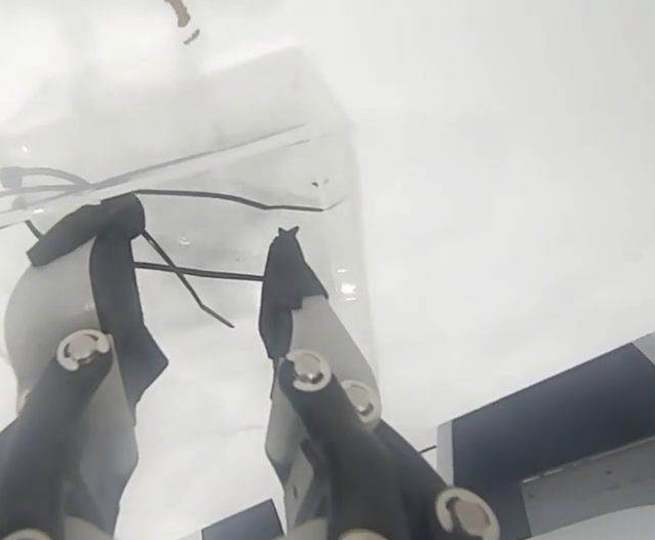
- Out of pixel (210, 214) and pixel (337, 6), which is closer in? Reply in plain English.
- Pixel (337, 6) is closer to the camera.
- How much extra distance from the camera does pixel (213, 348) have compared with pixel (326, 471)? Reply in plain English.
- Around 10 centimeters, I think.
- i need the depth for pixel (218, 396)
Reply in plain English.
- Depth: 20 centimeters.
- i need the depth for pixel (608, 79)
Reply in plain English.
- Roughly 14 centimeters.
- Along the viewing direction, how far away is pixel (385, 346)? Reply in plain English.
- The depth is 19 centimeters.
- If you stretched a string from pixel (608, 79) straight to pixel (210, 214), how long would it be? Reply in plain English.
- About 11 centimeters apart.
